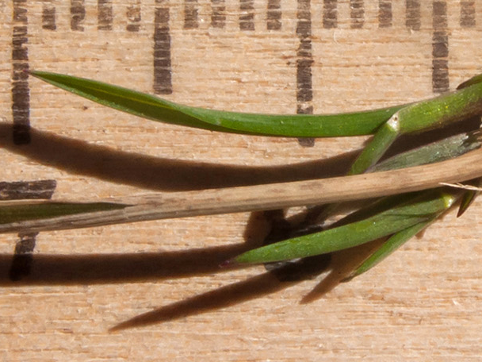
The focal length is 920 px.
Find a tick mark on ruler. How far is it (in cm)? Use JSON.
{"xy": [19, 25], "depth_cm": 3.5}
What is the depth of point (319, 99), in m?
0.04
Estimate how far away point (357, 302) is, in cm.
3.5
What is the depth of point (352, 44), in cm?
3.6
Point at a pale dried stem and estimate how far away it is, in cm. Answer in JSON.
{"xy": [292, 190], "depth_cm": 3.1}
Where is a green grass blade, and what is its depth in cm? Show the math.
Position in the image: (220, 116)
Edges: (30, 71), (373, 132)
Apparent size = √((373 − 30)² + (132 − 71)²) = 348 px
Physical size ≈ 1.2 cm
Distance from the camera = focal length × physical size ÷ apparent size = 920 × 1.2 ÷ 348 = 3.2 cm
